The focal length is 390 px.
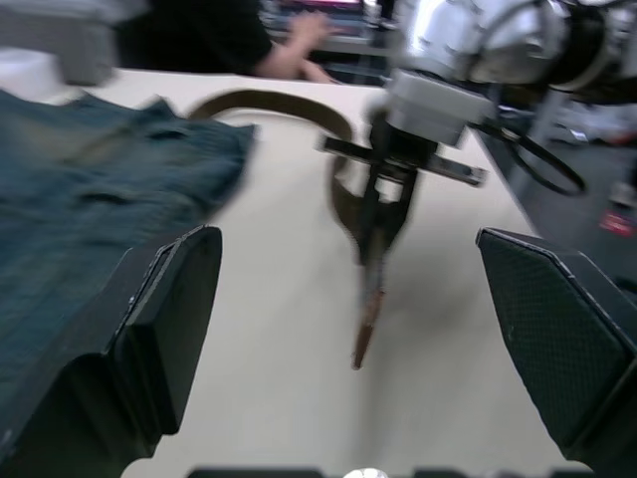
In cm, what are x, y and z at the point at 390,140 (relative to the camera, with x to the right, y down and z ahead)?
(4.8, -6.2, 25.0)

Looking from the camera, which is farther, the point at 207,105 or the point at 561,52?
the point at 207,105

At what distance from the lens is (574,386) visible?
65 mm

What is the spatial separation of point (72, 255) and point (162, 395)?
278mm

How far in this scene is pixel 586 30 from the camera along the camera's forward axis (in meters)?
0.270

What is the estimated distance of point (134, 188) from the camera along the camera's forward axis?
1.172 ft

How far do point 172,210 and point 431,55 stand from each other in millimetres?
230

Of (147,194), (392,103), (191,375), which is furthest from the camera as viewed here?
(147,194)

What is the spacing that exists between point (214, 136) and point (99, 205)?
16.7cm

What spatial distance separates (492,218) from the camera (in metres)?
0.398

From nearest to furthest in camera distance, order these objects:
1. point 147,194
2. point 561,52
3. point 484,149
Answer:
point 561,52
point 147,194
point 484,149

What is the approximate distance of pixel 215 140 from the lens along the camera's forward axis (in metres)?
0.455

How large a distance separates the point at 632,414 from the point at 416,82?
0.181 meters

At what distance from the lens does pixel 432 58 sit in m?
0.255

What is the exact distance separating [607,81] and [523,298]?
12.14 inches

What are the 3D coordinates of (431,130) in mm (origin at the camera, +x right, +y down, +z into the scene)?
(63, -58, 213)

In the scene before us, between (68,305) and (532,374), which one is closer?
(532,374)

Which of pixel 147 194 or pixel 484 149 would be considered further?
pixel 484 149

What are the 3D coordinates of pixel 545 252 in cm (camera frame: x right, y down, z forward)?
(4.5, 0.3, 7.5)

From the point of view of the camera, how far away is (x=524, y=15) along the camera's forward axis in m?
0.258

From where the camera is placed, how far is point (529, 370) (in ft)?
0.257

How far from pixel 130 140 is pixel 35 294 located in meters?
0.246

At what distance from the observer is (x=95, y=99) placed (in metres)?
0.557
